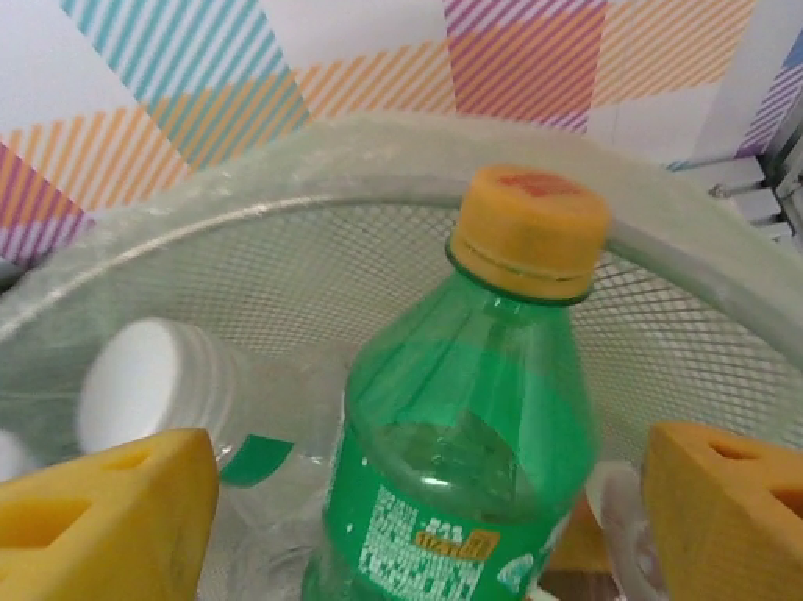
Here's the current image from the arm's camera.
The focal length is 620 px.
Which side of the green bottle at x=464, y=445, right or left from the camera's view, can a gripper come in from sideways with no risk of bumping the white cap at x=152, y=391? right
Which side of the white cap at x=152, y=391, right or left in the camera view, faces away from the green bottle at x=464, y=445? left
